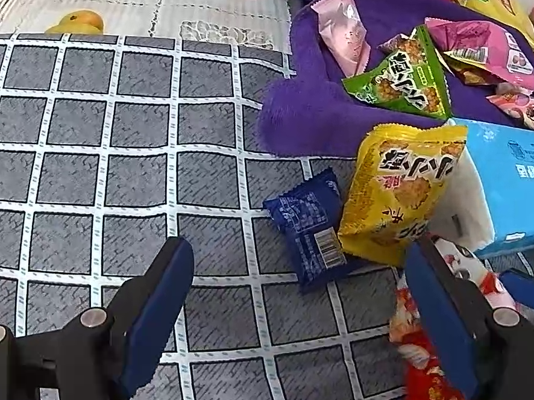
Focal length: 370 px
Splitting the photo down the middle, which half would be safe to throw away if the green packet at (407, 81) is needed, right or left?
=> left
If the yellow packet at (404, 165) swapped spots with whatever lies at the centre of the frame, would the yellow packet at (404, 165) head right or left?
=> left
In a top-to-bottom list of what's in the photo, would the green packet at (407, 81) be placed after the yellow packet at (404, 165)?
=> no
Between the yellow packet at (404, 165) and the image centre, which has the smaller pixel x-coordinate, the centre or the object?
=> the centre
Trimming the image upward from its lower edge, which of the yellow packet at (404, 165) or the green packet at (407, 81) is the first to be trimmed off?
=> the yellow packet
